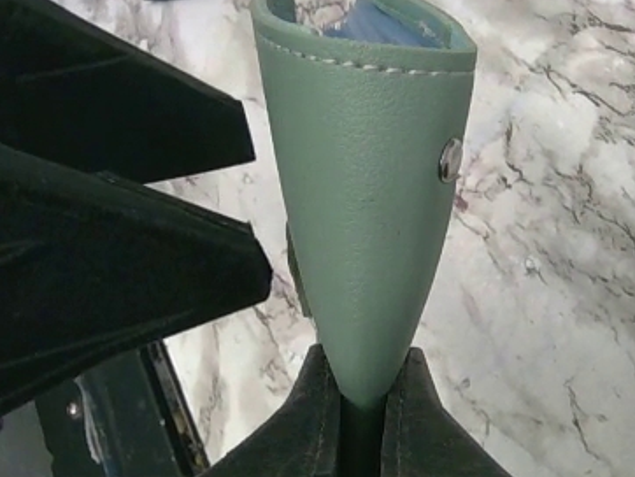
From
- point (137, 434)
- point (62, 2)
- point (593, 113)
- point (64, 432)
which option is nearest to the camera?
point (593, 113)

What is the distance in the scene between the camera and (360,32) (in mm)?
130

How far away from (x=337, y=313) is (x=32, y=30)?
3.50 inches

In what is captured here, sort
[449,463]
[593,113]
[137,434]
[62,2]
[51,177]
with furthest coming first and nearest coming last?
[62,2] > [137,434] > [593,113] > [51,177] > [449,463]

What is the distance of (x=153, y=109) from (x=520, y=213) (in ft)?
0.55

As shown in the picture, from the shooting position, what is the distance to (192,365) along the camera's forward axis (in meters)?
0.41

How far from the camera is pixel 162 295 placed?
11.7 centimetres

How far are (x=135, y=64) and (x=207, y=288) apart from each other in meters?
0.06

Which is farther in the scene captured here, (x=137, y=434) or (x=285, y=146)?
(x=137, y=434)

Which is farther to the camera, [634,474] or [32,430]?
[32,430]

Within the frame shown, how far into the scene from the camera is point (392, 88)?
92 mm

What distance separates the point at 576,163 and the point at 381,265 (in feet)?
0.62

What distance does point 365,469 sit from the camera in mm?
110

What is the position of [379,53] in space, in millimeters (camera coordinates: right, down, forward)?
(8, -24, 90)

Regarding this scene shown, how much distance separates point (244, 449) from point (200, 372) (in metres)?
0.33

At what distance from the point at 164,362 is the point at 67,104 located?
31.6 cm

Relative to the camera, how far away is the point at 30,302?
111mm

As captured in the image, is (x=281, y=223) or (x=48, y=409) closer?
(x=281, y=223)

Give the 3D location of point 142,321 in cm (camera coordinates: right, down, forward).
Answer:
(-2.9, 1.4, 11.9)

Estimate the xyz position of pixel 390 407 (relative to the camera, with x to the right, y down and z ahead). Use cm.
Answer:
(1.1, 2.6, 10.5)

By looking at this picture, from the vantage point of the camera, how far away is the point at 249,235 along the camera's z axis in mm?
121

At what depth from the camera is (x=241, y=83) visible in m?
0.43

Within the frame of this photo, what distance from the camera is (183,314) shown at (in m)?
0.12
